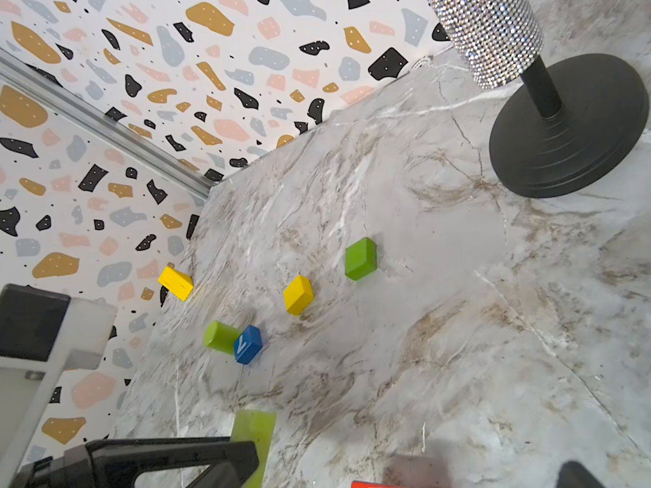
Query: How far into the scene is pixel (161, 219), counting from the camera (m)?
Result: 0.885
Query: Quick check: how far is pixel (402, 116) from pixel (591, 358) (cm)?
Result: 33.6
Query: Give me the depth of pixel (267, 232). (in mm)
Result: 589
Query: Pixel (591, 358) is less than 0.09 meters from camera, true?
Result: nope
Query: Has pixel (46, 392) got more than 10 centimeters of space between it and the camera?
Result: yep
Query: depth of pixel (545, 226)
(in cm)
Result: 25.5
